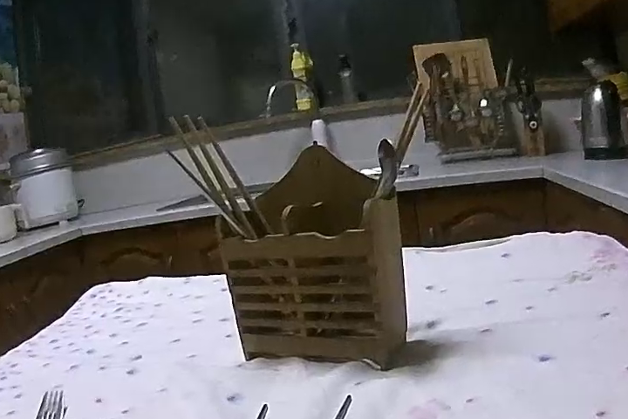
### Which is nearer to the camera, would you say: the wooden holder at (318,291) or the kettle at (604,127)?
The wooden holder sits closer.

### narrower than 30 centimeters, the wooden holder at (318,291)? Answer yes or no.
Yes.

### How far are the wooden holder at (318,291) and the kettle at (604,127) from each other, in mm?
Around 1257 millimeters, point to point.

